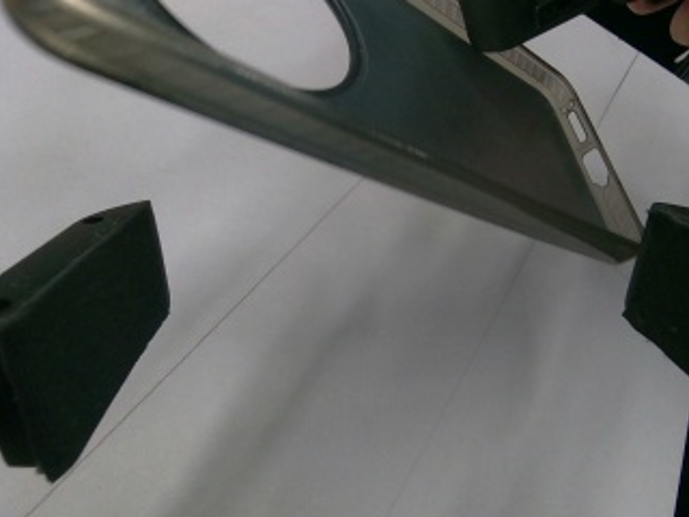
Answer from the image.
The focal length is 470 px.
relative depth the surface at (265, 48) wrt the surface at (16, 87): 2.2 inches
the surface at (476, 313) distance from lens: 8.6 inches
nearer to lens (the case at (451, 119) / the surface at (554, 431)): the case at (451, 119)
range to the surface at (448, 136): 4.4 inches
